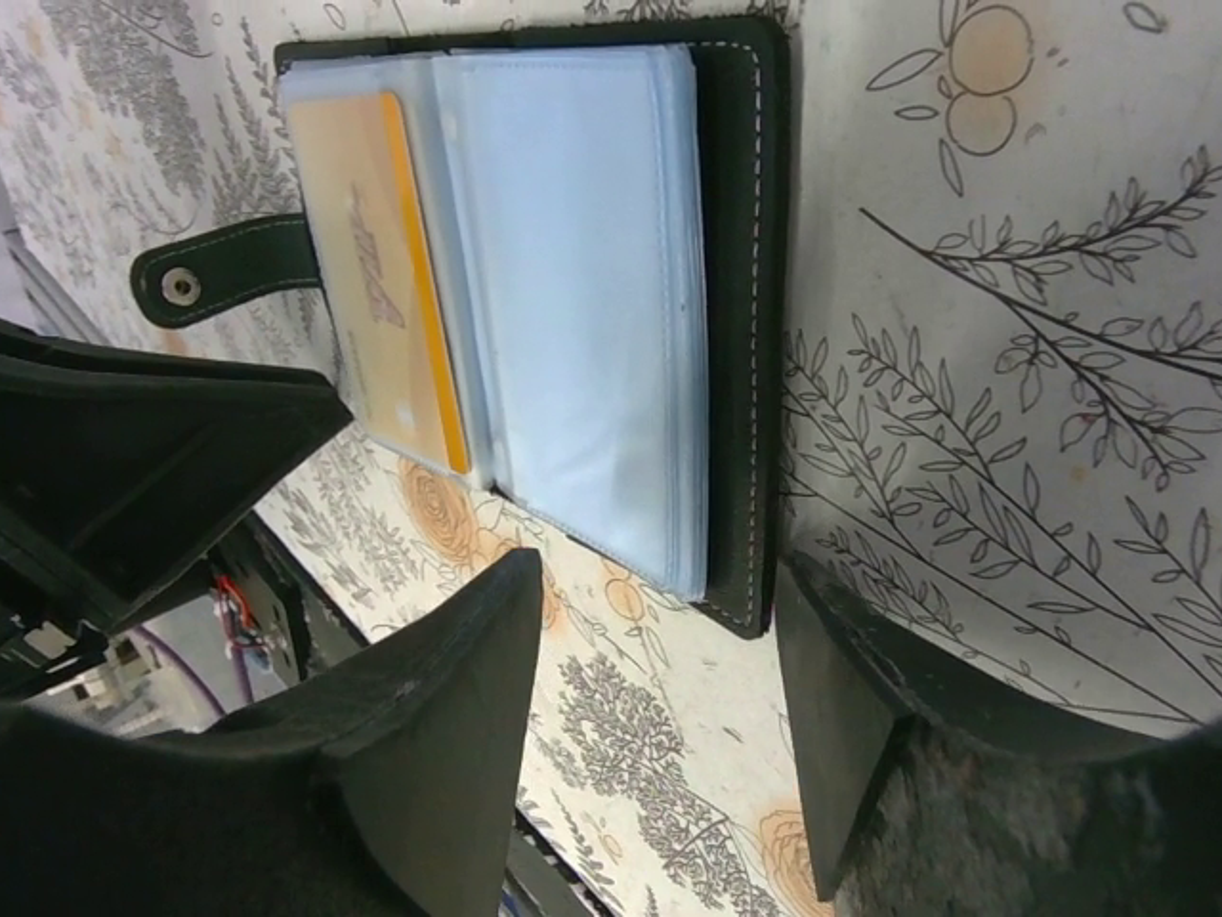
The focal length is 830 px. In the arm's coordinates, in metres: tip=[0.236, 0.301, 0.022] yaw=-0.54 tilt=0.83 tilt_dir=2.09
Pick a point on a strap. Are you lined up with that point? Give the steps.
Strap: pixel (241, 262)
Spot straight below the gripper: (680, 555)
Error right in the image ≈ -0.151 m
Error up in the image ≈ 0.030 m
Image right, in the arm's axes = (cos(yaw), sin(yaw)) = (cos(-0.54), sin(-0.54)) = (0.858, -0.514)
Image up, in the arm's axes = (-sin(yaw), cos(yaw)) = (0.514, 0.858)
Move = error right · image right + error up · image up = -0.151 · (0.858, -0.514) + 0.030 · (0.514, 0.858) = (-0.114, 0.103) m
Target = tip + move = (0.236, 0.301) + (-0.114, 0.103) = (0.122, 0.404) m
Distance to move = √((-0.114)² + 0.103²) = 0.154 m
Lined up (within 0.02 m)? 0.154 ≥ 0.02, so no
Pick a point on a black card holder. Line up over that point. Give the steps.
Black card holder: pixel (736, 46)
Spot straight below the gripper: (680, 555)
Error right in the image ≈ 0.006 m
Error up in the image ≈ 0.084 m
Image right, in the arm's axes = (cos(yaw), sin(yaw)) = (cos(-0.54), sin(-0.54)) = (0.858, -0.514)
Image up, in the arm's axes = (-sin(yaw), cos(yaw)) = (0.514, 0.858)
Move = error right · image right + error up · image up = 0.006 · (0.858, -0.514) + 0.084 · (0.514, 0.858) = (0.048, 0.069) m
Target = tip + move = (0.236, 0.301) + (0.048, 0.069) = (0.284, 0.370) m
Distance to move = √(0.048² + 0.069²) = 0.084 m
Lined up already (within 0.02 m)? 0.084 ≥ 0.02, so no
